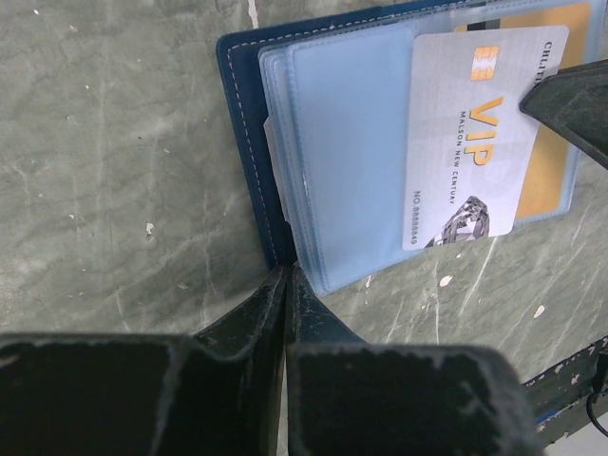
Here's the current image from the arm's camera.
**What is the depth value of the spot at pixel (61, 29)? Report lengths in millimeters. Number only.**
97

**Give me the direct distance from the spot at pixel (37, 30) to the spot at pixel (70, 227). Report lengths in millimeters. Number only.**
55

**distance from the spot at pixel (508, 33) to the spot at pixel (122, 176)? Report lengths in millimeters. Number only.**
138

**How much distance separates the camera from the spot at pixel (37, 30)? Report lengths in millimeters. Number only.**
95

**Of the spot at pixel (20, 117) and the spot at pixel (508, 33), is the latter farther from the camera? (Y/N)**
Y

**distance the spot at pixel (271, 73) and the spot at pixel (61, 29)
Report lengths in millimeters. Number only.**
56

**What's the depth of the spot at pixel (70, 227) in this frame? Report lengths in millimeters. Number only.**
116

